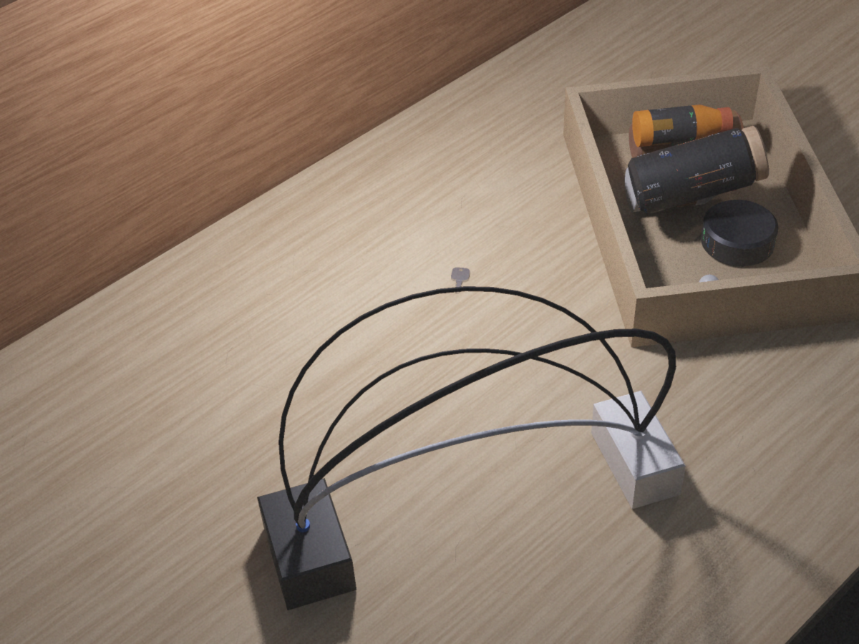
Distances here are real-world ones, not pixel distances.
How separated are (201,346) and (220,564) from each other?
0.291 m

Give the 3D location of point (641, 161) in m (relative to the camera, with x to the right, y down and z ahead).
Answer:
(0.240, -0.182, 1.454)

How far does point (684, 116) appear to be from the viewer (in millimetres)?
1536

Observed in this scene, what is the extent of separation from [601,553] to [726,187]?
471mm

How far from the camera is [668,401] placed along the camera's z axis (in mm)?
1345

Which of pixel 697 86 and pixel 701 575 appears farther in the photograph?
pixel 697 86

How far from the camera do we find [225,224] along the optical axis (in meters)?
1.568

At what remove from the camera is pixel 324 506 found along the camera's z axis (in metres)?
1.202

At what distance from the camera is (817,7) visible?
1848 millimetres

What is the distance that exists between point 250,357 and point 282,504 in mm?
252

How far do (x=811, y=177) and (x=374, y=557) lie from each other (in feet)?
2.235

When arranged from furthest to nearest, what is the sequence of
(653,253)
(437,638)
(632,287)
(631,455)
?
(653,253) → (632,287) → (631,455) → (437,638)

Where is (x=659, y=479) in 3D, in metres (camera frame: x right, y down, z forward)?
(0.220, 0.150, 1.227)

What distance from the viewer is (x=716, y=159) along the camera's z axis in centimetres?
143.5

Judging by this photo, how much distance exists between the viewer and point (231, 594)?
1.202 metres

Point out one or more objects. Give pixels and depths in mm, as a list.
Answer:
- key (459, 275): 1484 mm
- jar (698, 169): 1437 mm

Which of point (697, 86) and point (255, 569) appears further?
point (697, 86)

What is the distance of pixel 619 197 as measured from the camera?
5.149 ft
